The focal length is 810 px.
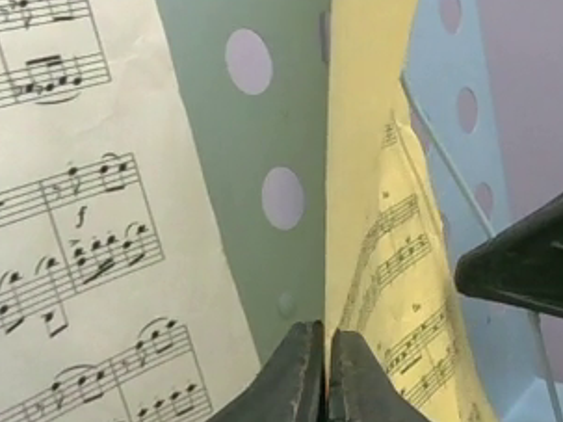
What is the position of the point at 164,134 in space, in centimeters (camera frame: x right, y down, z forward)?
(-2.9, -1.9, 20.5)

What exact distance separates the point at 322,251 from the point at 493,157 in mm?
134

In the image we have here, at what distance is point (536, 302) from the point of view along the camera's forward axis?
11.03 inches

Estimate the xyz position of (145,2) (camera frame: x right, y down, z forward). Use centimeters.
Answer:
(-3.3, -5.1, 20.1)

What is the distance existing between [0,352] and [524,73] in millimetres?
737

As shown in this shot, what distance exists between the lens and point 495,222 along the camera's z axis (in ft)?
1.207

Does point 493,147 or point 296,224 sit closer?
point 296,224

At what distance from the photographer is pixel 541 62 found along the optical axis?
2.643 feet

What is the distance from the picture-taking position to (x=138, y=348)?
20.0 centimetres

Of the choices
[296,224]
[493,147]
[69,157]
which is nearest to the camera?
[69,157]

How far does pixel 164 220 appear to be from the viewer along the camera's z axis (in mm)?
204

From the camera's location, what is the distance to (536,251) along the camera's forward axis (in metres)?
0.277

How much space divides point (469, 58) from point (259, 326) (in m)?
0.171

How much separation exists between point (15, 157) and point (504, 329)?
25.5 centimetres

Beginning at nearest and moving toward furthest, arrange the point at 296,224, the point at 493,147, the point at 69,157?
1. the point at 69,157
2. the point at 296,224
3. the point at 493,147

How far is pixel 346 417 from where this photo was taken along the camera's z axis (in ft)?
0.313

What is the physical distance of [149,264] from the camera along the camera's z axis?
202mm

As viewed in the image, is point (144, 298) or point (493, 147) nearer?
point (144, 298)

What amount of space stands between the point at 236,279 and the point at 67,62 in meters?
0.079

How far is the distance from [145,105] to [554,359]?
32.31 inches

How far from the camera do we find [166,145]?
20.5 centimetres

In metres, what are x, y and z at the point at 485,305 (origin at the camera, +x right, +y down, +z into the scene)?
(0.091, 0.042, 0.351)
